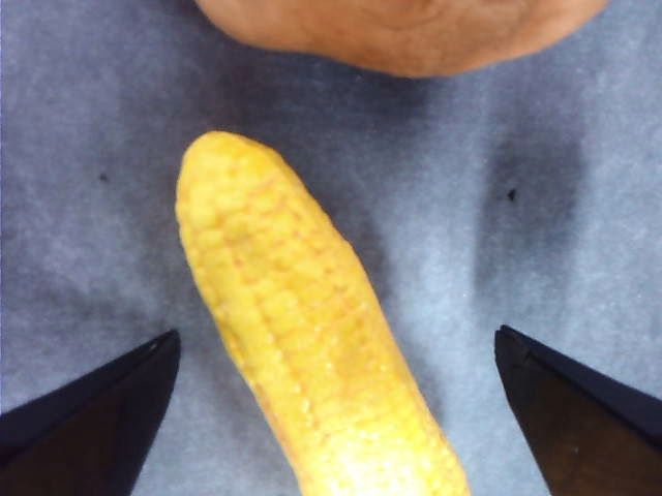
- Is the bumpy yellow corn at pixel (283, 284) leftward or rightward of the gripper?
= left
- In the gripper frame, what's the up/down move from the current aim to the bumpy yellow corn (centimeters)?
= up 3
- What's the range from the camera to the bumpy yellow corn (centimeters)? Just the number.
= 10
